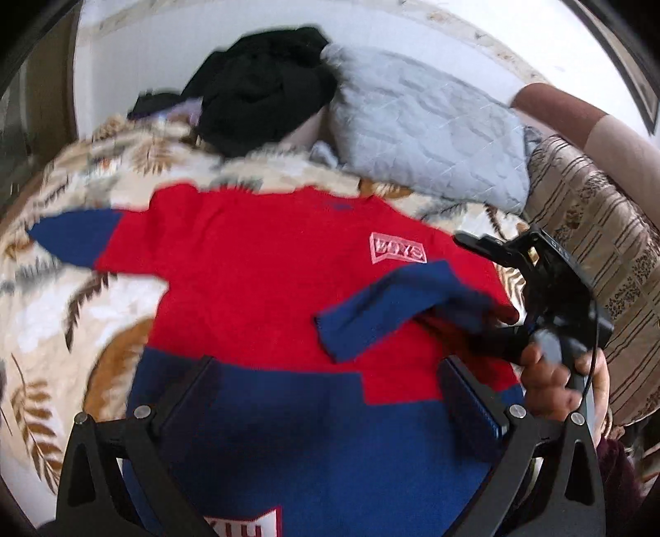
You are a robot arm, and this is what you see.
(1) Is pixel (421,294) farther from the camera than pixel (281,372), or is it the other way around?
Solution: Pixel (421,294).
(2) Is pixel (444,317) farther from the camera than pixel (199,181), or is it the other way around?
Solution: Pixel (199,181).
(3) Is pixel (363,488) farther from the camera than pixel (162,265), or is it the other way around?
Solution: Pixel (162,265).
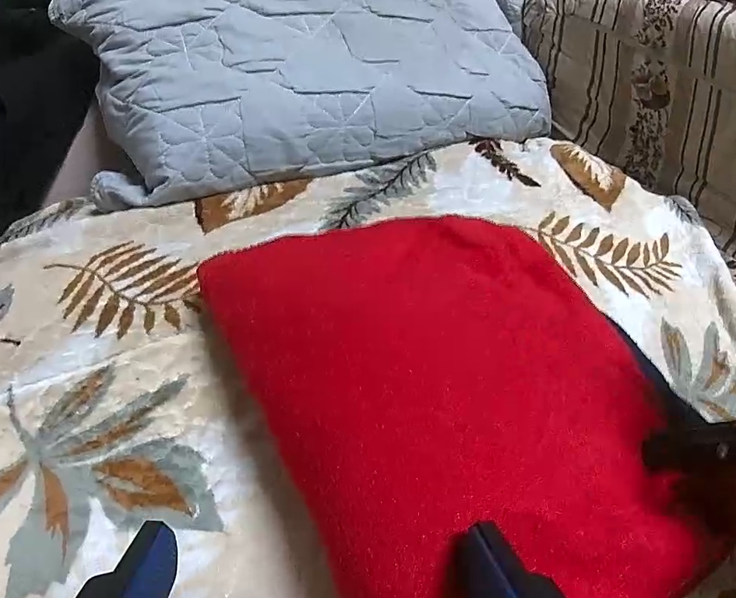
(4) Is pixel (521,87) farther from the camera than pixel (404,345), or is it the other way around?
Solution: Pixel (521,87).
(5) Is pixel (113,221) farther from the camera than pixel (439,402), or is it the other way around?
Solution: Pixel (113,221).
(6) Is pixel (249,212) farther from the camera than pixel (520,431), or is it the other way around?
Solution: Pixel (249,212).
